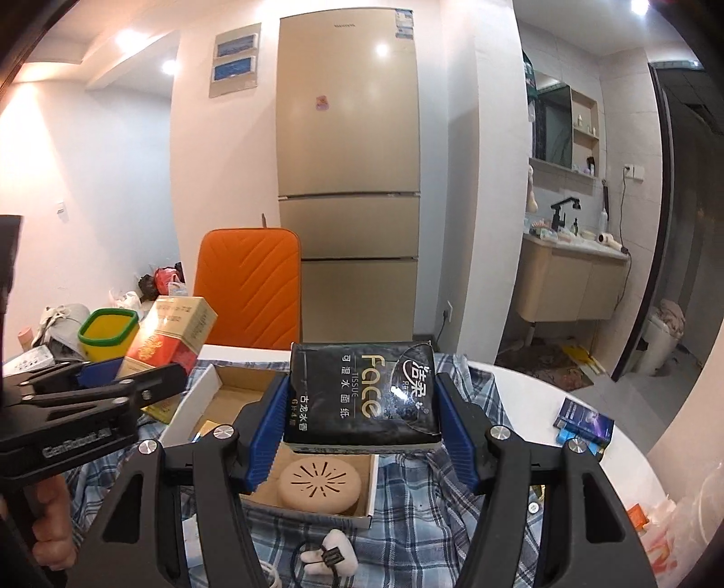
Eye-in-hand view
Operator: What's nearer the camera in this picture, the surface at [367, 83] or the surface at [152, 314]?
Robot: the surface at [152, 314]
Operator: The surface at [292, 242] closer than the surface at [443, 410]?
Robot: no
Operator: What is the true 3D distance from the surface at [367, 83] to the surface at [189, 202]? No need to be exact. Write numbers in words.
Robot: one thousand two hundred eighty millimetres
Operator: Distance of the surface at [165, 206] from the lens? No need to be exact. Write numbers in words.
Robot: two thousand five hundred forty-nine millimetres
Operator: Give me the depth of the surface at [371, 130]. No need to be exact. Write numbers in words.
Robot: eight hundred twenty-four millimetres
